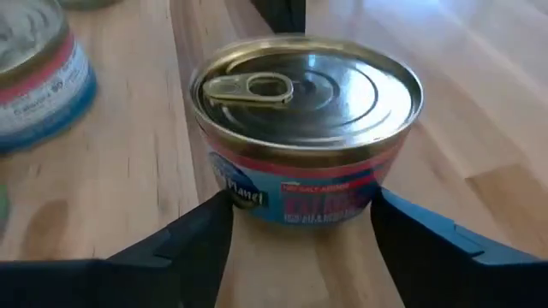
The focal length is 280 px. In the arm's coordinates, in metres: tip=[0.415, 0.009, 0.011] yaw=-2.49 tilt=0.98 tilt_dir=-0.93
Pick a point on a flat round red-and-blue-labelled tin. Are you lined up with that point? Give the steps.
Flat round red-and-blue-labelled tin: at (306, 128)
Spot straight below the gripper: (306, 201)
Error right in the image ≈ -0.002 m
Error up in the image ≈ 0.011 m
Image right, in the arm's axes = (cos(yaw), sin(yaw)) = (cos(-2.49), sin(-2.49)) = (-0.795, -0.606)
Image up, in the arm's axes = (-sin(yaw), cos(yaw)) = (0.606, -0.795)
Move = error right × image right + error up × image up = -0.002 × (-0.795, -0.606) + 0.011 × (0.606, -0.795) = (0.008, -0.008) m
New position = tip + move = (0.415, 0.009) + (0.008, -0.008) = (0.423, 0.001) m
Length of the move = √(0.008² + (-0.008)²) = 0.011 m
Lined up (within 0.02 m)? 0.011 < 0.02, so yes
